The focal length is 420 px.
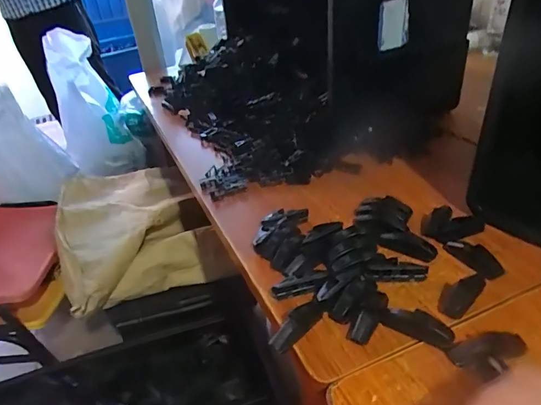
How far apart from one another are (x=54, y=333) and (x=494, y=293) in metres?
1.15

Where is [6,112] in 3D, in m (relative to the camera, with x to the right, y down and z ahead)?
(-0.644, -0.221, 1.011)

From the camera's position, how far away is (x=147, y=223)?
921 millimetres

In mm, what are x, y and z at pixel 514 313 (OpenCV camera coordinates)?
(266, 121, 466)

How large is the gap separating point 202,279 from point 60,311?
1.645 feet

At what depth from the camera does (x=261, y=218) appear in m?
0.62

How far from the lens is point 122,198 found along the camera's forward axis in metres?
1.08

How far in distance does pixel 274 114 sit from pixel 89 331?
0.83 metres

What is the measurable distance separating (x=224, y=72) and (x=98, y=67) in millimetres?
745

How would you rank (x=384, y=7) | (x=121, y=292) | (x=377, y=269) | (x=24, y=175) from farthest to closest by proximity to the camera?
(x=24, y=175) → (x=121, y=292) → (x=384, y=7) → (x=377, y=269)

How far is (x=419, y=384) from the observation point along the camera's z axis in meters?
0.40

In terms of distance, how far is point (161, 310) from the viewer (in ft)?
3.04

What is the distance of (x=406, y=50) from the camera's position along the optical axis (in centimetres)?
80.6

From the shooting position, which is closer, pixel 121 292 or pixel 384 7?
pixel 384 7

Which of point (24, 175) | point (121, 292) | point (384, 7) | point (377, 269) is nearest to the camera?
point (377, 269)

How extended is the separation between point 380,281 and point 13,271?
3.195ft

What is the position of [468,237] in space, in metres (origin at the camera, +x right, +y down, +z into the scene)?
(0.266, 0.048, 0.574)

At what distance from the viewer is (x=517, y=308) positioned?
0.47 meters

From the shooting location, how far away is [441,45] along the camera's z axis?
81.5 centimetres

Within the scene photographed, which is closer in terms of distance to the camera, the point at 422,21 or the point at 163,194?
the point at 422,21

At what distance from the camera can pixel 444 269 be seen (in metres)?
0.53

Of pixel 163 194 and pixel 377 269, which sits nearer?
pixel 377 269

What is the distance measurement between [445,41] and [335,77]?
0.23 m
